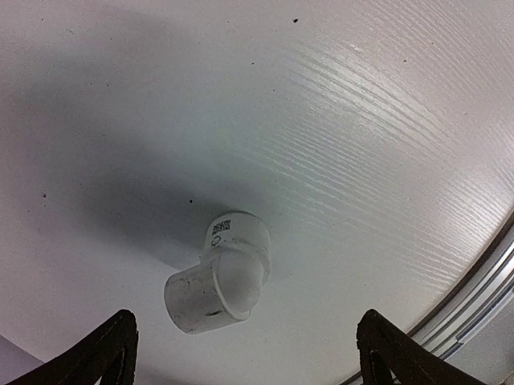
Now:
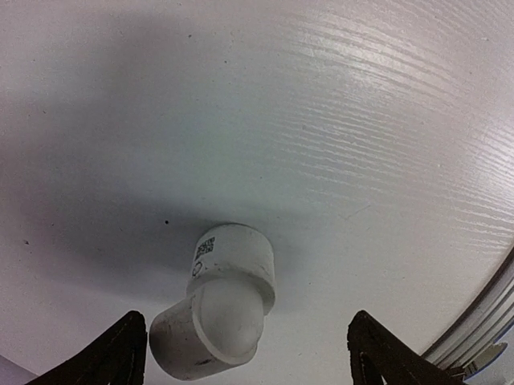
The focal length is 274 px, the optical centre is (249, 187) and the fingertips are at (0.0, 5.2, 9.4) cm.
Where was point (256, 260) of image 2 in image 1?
[263, 243]
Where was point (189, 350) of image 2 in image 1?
[203, 303]
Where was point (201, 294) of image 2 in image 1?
[218, 260]
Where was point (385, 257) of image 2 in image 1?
[354, 263]
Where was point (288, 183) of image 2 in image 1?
[295, 189]
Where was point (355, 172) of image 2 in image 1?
[345, 191]
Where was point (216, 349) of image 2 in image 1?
[226, 303]
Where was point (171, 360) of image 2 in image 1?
[183, 311]
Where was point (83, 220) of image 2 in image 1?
[112, 186]
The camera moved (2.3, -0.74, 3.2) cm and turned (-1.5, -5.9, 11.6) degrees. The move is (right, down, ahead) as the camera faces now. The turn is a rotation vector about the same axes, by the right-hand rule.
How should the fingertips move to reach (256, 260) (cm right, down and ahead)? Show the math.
Match in image 1: (263, 243)
Lens distortion: small
Without the rotation = (263, 243) rotated by (1.5, 5.9, -11.6) degrees = (302, 229)
Parallax in x = 302 - 256 = 46 px
Pixels from centre = 302 - 249 = 53 px
Depth = (focal length * move right - pixels from centre * move ahead) / parallax = (274 * 2.3 - 53 * 3.2) / 46 = (630.2 - 169.6) / 46 = 460.6 / 46 = 10.0 cm
Right of the camera = (x - centre x) * depth / focal length = (256 - 249) * 10.0 / 274 = 0.3 cm
Down from the camera = (y - centre y) * depth / focal length = (260 - 187) * 10.0 / 274 = 2.7 cm
From the fingertips = (right, down, depth) - fingertips = (0.3, 2.7, 10.0) - (0.0, 5.2, 9.4) = (0.3, -2.5, 0.6) cm
Is that point where the fingertips would close? no
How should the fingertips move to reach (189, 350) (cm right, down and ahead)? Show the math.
Match in image 1: (203, 303)
Lens distortion: too large to triangulate
Depth: about 8.1 cm
Right of the camera: about -2.1 cm
Down from the camera: about 5.6 cm
From the fingertips = (right, down, depth) - fingertips = (-2.1, 5.6, 8.1) - (0.0, 5.2, 9.4) = (-2.1, 0.4, -1.3) cm
Is that point where the fingertips would close? maybe
